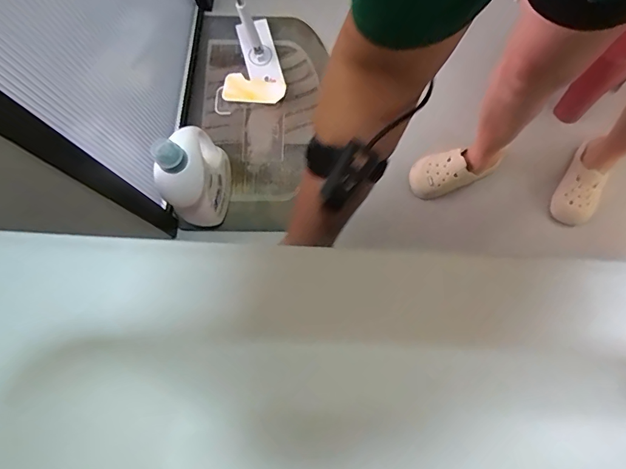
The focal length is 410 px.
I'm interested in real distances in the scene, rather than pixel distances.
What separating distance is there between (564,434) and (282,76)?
1121 millimetres

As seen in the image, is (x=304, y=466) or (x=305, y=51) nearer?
(x=304, y=466)

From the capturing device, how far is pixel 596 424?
1.281 feet

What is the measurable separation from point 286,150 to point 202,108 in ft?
0.948

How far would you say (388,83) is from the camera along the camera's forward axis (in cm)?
37.1

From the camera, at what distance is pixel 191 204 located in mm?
976

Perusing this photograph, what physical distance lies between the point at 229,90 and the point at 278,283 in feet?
3.439

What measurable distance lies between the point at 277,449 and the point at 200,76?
113.1 cm

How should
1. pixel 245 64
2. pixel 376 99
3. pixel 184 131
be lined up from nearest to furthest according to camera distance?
pixel 376 99 < pixel 184 131 < pixel 245 64

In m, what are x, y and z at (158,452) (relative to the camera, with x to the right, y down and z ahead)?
(-0.137, 0.195, 0.385)

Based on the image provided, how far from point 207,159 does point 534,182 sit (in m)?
0.990

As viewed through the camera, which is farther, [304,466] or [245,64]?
[245,64]

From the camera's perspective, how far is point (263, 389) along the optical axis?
403 mm

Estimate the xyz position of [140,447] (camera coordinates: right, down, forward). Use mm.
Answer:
(-150, 188, 381)

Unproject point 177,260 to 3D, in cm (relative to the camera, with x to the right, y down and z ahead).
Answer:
(-9.4, 1.8, 30.3)

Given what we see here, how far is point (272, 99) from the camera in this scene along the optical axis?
120.9 centimetres

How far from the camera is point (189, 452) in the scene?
392 mm

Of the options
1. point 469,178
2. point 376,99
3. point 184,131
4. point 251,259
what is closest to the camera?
point 251,259

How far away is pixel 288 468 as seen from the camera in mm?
402

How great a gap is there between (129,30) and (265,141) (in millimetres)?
500

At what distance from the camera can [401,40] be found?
31.4cm

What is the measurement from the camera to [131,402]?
14.84 inches

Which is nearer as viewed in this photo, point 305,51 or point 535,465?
point 535,465
